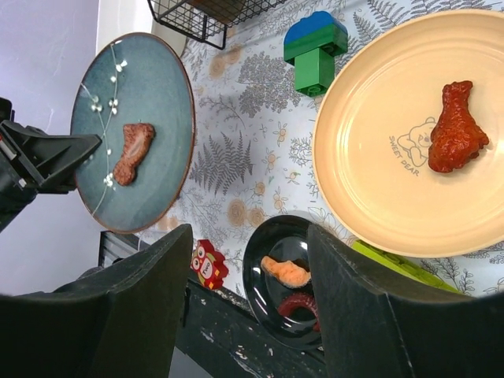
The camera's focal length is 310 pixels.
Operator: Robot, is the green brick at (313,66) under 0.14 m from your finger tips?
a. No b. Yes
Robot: a
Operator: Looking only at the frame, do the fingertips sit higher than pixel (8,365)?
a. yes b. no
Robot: a
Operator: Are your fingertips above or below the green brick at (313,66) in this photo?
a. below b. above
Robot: a
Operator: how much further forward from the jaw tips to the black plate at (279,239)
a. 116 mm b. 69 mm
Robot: a
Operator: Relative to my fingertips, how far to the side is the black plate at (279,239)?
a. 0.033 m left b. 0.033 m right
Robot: b
